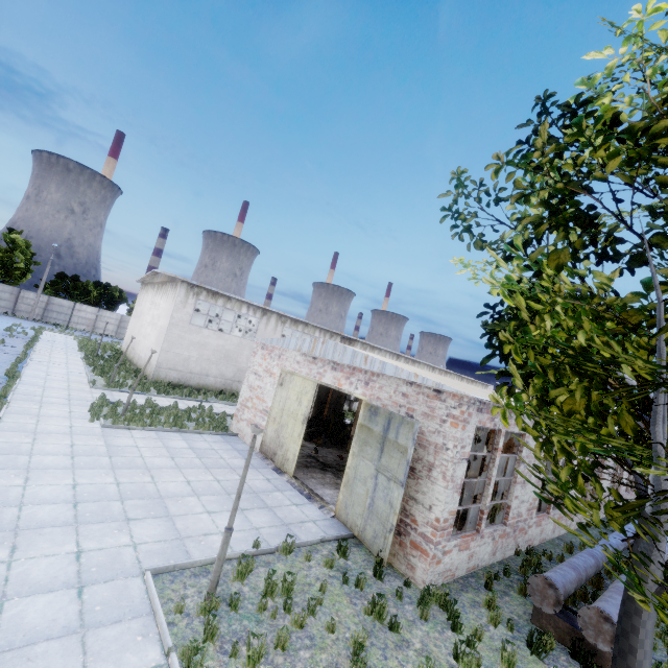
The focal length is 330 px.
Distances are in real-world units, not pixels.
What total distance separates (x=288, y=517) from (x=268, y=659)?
4.84m

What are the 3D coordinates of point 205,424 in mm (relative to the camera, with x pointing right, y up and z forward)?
(-6398, -4481, 16578)

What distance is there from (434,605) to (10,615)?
320 inches

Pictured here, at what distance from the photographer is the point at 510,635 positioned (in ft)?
24.9

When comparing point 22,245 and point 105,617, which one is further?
point 22,245

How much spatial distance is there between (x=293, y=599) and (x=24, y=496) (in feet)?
22.3

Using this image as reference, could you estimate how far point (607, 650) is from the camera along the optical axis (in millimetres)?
6824

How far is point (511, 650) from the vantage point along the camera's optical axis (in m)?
6.63

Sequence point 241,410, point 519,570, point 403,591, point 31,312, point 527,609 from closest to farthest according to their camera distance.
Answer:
point 403,591 < point 527,609 < point 519,570 < point 241,410 < point 31,312

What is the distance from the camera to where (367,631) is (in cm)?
658

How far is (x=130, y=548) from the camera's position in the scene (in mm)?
7137

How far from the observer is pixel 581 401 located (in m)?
3.20

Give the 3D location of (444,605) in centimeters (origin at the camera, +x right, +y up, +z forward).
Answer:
(258, -638, 784)

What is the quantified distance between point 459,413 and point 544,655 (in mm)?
5253

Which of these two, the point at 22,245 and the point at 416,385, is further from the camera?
the point at 22,245

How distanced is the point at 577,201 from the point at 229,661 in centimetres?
752

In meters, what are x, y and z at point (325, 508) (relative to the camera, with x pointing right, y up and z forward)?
(-0.30, -5.95, 11.38)

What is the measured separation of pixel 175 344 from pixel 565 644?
25229 millimetres

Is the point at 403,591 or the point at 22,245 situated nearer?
the point at 403,591

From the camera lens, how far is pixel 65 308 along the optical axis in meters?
46.5

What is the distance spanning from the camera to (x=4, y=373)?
57.0ft

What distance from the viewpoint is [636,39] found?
3.74m

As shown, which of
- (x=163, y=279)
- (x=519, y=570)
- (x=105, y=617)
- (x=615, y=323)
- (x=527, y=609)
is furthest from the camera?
(x=163, y=279)
